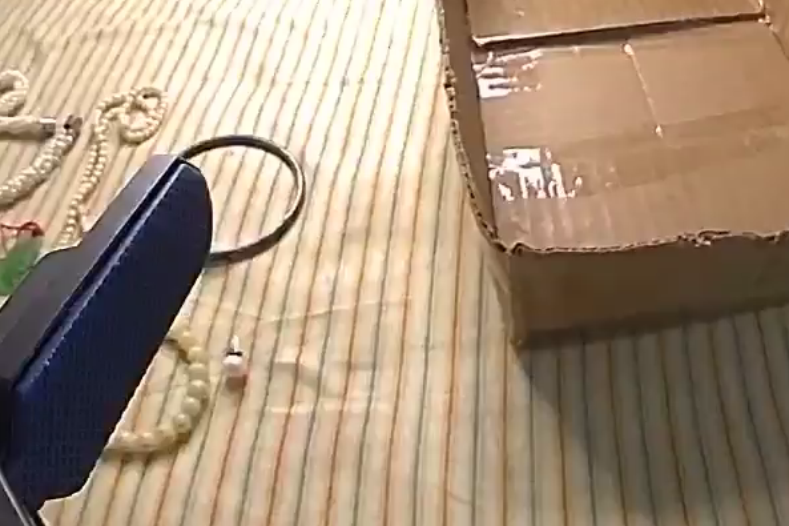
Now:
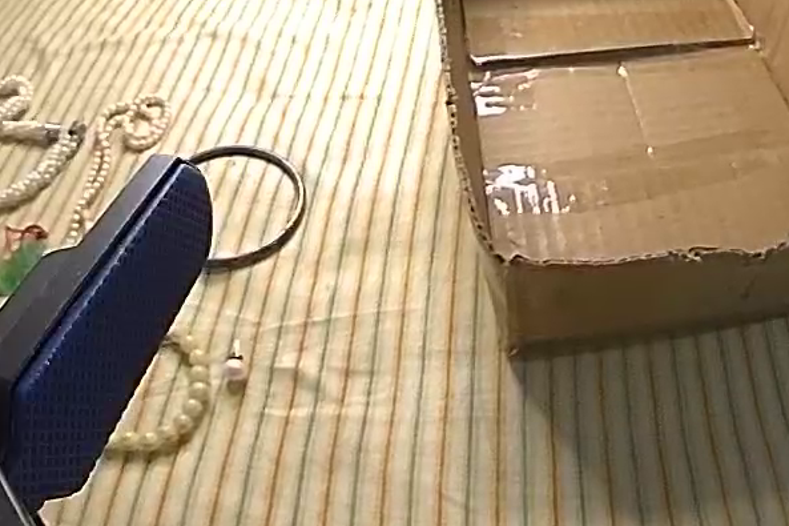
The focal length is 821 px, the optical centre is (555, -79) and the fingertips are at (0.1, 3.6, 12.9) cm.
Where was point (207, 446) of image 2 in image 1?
[207, 445]
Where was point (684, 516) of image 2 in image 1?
[698, 511]
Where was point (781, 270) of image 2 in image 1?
out of view
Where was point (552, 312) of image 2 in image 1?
[559, 300]
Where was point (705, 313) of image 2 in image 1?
[719, 298]
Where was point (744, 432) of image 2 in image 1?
[759, 422]
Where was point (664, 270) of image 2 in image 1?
[673, 256]
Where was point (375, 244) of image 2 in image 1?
[377, 233]
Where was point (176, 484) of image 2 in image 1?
[175, 484]
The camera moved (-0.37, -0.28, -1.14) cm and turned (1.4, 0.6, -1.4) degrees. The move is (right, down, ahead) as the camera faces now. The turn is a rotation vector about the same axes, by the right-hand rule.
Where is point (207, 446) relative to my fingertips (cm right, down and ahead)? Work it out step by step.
In image 1: (207, 445)
Lens distortion: too large to triangulate
Depth by eye ≈ 22.6 cm
Right of the camera ≈ -12.2 cm
Down from the camera ≈ 18.4 cm
From the fingertips = (right, down, depth) - fingertips = (-12.2, 18.4, 22.6) - (0.1, 3.6, 12.9) = (-12.3, 14.8, 9.7) cm
If I closed now, would that point be between the fingertips? no
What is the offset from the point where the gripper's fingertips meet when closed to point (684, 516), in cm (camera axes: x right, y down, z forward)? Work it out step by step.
In image 1: (698, 511)
Lens distortion: too large to triangulate
Depth by eye ≈ 21.5 cm
Right of the camera ≈ 4.2 cm
Down from the camera ≈ 19.5 cm
From the fingertips = (right, down, depth) - fingertips = (4.2, 19.5, 21.5) - (0.1, 3.6, 12.9) = (4.1, 15.9, 8.6) cm
If I closed now, would that point be between the fingertips? no
